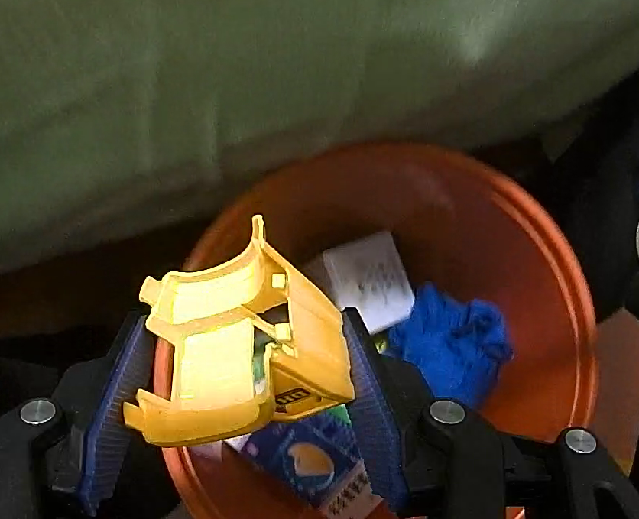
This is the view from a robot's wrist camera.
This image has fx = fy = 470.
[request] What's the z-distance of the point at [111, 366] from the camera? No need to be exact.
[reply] Close to 0.09 m.
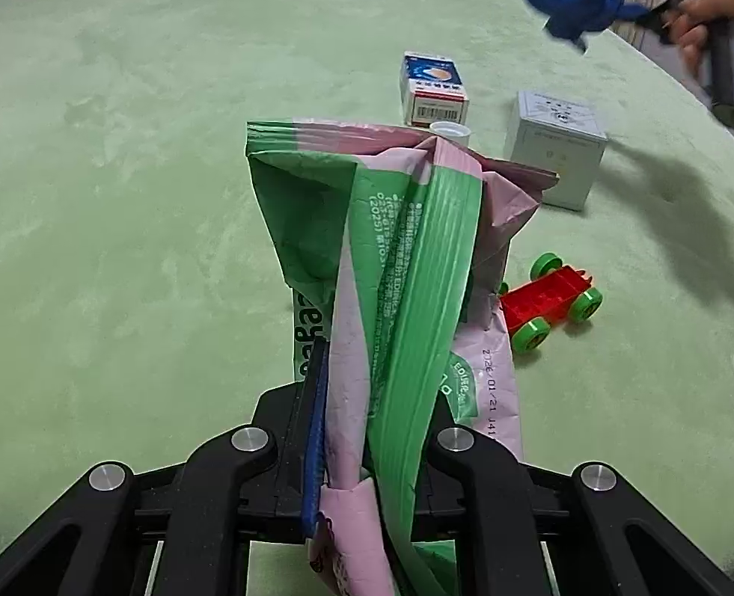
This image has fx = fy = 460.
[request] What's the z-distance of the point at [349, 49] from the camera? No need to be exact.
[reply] Close to 0.45 m.
